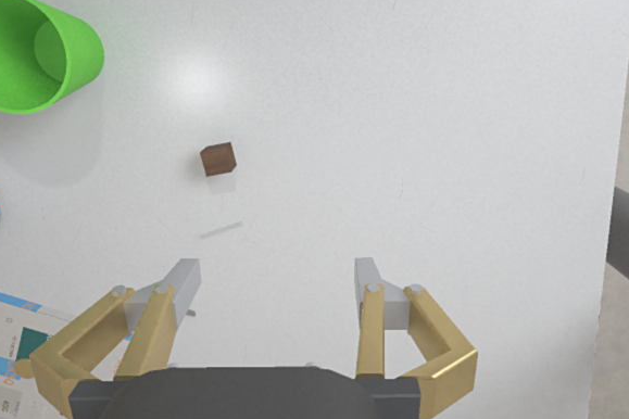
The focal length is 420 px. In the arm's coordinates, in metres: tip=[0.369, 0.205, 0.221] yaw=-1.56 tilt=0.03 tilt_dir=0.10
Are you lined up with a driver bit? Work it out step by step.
Driver bit: pixel (221, 229)
Where the gripper would land: (306, 140)
Gap right in the image ≈ -0.088 m
Gap up in the image ≈ -0.092 m
Image right, in the arm's axes = (cos(yaw), sin(yaw)) = (cos(-1.56), sin(-1.56)) = (0.011, -1.000)
Image up, in the arm's axes = (-sin(yaw), cos(yaw)) = (1.000, 0.011)
Move = gap right * image right + gap up * image up = -0.088 * (0.011, -1.000) + (-0.092) * (1.000, 0.011) = (-0.093, 0.087) m
New position = tip + move = (0.369, 0.205) + (-0.093, 0.087) = (0.276, 0.292) m
Distance to move = sqrt((-0.093)^2 + 0.087^2) = 0.127 m
Lined up (within 0.02 m)? 0.127 >= 0.02, so no
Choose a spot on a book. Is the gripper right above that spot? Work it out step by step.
Book: pixel (14, 343)
Where the gripper would land: (306, 140)
Gap right in the image ≈ -0.315 m
Gap up in the image ≈ -0.221 m
Image right, in the arm's axes = (cos(yaw), sin(yaw)) = (cos(-1.56), sin(-1.56)) = (0.011, -1.000)
Image up, in the arm's axes = (-sin(yaw), cos(yaw)) = (1.000, 0.011)
Move = gap right * image right + gap up * image up = -0.315 * (0.011, -1.000) + (-0.221) * (1.000, 0.011) = (-0.224, 0.313) m
New position = tip + move = (0.369, 0.205) + (-0.224, 0.313) = (0.145, 0.518) m
Distance to move = sqrt((-0.224)^2 + 0.313^2) = 0.385 m
Lined up (within 0.02 m)? 0.385 >= 0.02, so no
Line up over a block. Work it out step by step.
Block: pixel (218, 159)
Where the gripper would land: (306, 140)
Gap right in the image ≈ -0.079 m
Gap up in the image ≈ -0.012 m
Image right, in the arm's axes = (cos(yaw), sin(yaw)) = (cos(-1.56), sin(-1.56)) = (0.011, -1.000)
Image up, in the arm's axes = (-sin(yaw), cos(yaw)) = (1.000, 0.011)
Move = gap right * image right + gap up * image up = -0.079 * (0.011, -1.000) + (-0.012) * (1.000, 0.011) = (-0.013, 0.079) m
New position = tip + move = (0.369, 0.205) + (-0.013, 0.079) = (0.356, 0.284) m
Distance to move = sqrt((-0.013)^2 + 0.079^2) = 0.080 m
Lined up already (within 0.02 m)? 0.080 >= 0.02, so no
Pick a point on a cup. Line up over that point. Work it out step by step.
Cup: pixel (35, 53)
Where the gripper would land: (306, 140)
Gap right in the image ≈ -0.241 m
Gap up in the image ≈ 0.081 m
Image right, in the arm's axes = (cos(yaw), sin(yaw)) = (cos(-1.56), sin(-1.56)) = (0.011, -1.000)
Image up, in the arm's axes = (-sin(yaw), cos(yaw)) = (1.000, 0.011)
Move = gap right * image right + gap up * image up = -0.241 * (0.011, -1.000) + 0.081 * (1.000, 0.011) = (0.078, 0.242) m
New position = tip + move = (0.369, 0.205) + (0.078, 0.242) = (0.447, 0.447) m
Distance to move = sqrt(0.078^2 + 0.242^2) = 0.254 m
Lined up already (within 0.02 m)? 0.254 >= 0.02, so no
